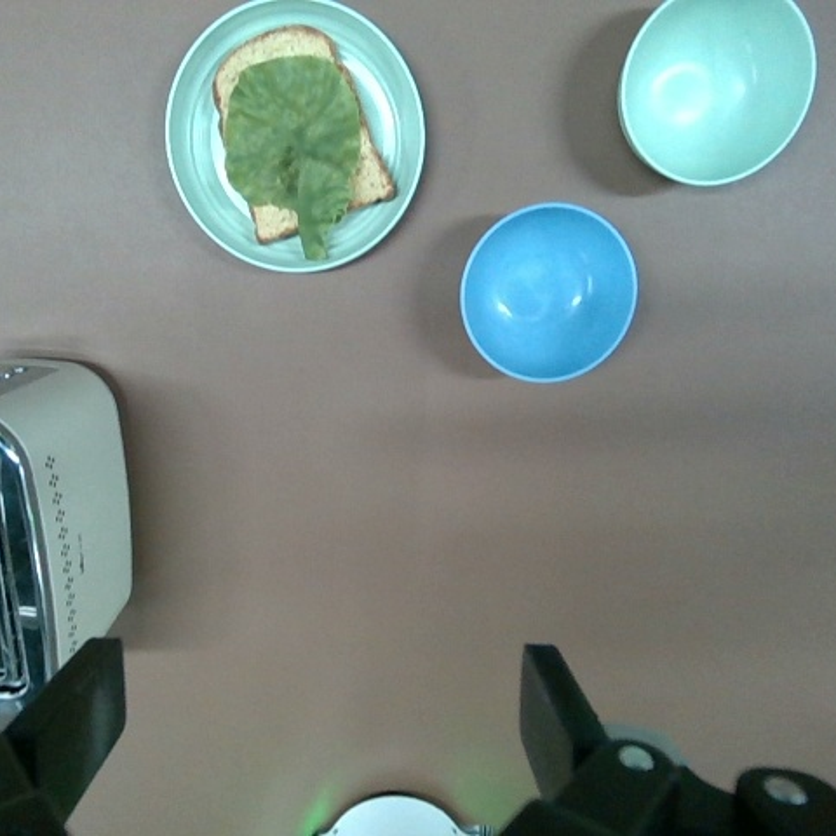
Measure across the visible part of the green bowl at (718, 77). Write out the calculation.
Real size ≈ 13.1 cm
Edges: (619, 93), (812, 93)
Size in the image = 812 − 619 = 193 px
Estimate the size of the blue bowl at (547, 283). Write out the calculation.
Real size ≈ 13.4 cm
Edges: (548, 204), (548, 382)
Size in the image = 382 − 204 = 178 px
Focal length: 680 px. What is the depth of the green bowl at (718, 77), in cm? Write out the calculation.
Depth = focal length × real size ÷ size in the image = 680 × 13.1 ÷ 193 = 46.2 cm
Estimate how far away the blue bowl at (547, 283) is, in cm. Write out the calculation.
Depth = focal length × real size ÷ size in the image = 680 × 13.4 ÷ 178 = 51.2 cm
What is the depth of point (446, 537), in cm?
62.7
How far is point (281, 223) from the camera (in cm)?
53.1
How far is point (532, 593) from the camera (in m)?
0.641
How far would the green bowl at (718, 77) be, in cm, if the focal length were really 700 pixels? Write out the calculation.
Depth = focal length × real size ÷ size in the image = 700 × 13.1 ÷ 193 = 47.5 cm
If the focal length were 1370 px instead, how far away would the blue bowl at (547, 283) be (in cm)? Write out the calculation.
Depth = focal length × real size ÷ size in the image = 1370 × 13.4 ÷ 178 = 103.1 cm
